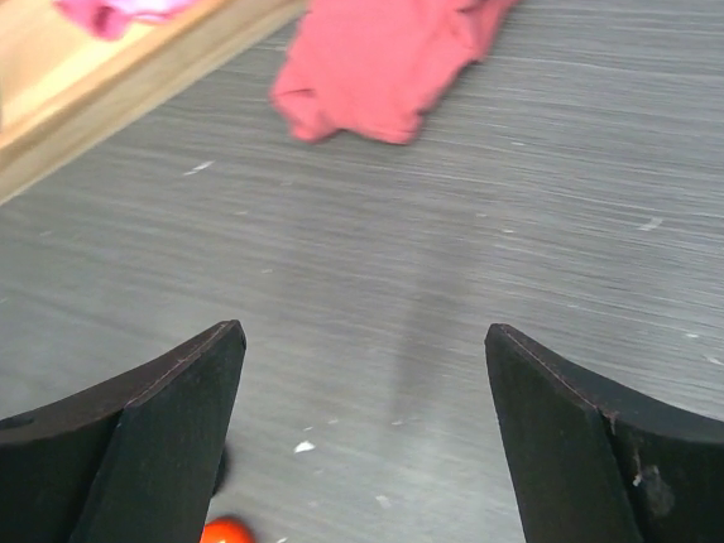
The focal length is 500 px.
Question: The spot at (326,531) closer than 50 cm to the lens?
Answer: yep

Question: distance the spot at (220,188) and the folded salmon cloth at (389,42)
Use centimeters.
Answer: 17.4 cm

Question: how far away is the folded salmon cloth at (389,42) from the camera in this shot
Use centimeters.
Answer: 34.8 cm

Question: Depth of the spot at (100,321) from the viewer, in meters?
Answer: 0.410 m

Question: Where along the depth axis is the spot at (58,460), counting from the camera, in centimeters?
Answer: 6.4 cm

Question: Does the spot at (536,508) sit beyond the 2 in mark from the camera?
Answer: yep

